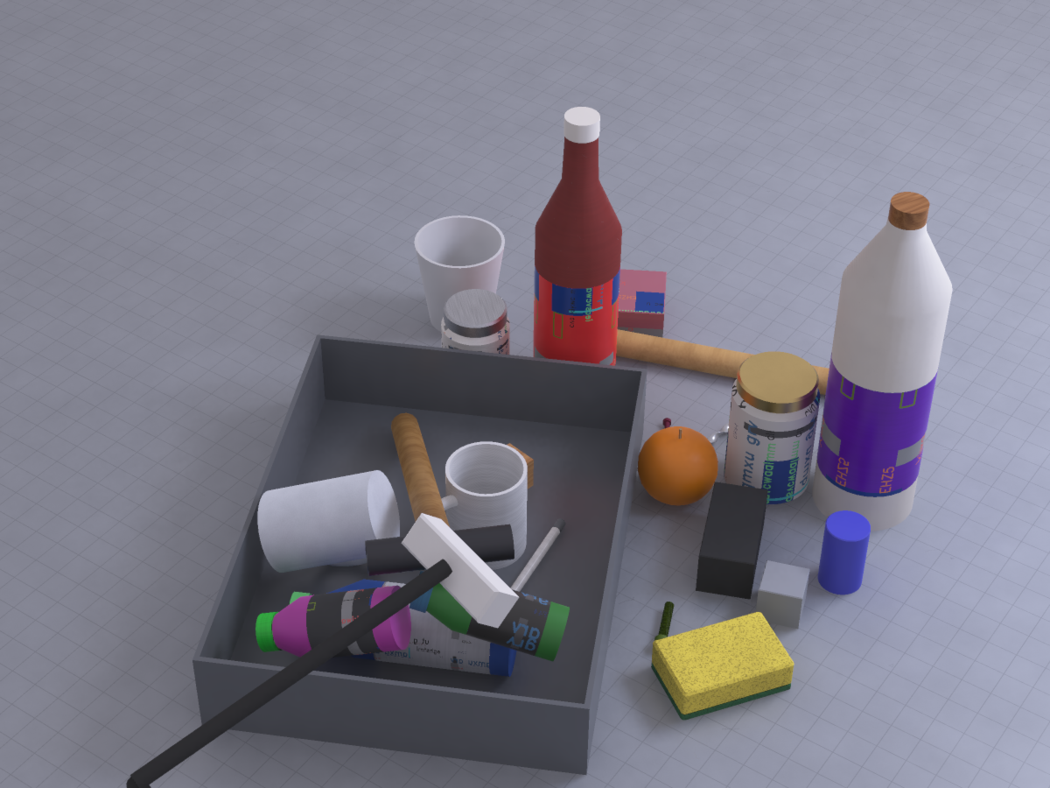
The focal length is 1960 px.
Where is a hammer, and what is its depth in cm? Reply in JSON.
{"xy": [430, 503], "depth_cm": 153.8}
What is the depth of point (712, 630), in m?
1.557
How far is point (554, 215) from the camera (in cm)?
168.2
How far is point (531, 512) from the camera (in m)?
1.700
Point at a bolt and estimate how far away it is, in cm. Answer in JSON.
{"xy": [665, 621], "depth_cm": 159.4}
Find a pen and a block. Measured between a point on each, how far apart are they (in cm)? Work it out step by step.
Pen: pixel (538, 555), depth ~ 164.9 cm
Block: pixel (782, 594), depth ~ 158.1 cm
Gap across the image ~ 19.8 cm
Depth gap = 164.9 - 158.1 = 6.8 cm
Distance = sqrt(gap across the image**2 + depth gap**2) = sqrt(19.8**2 + 6.8**2) = 20.9 cm
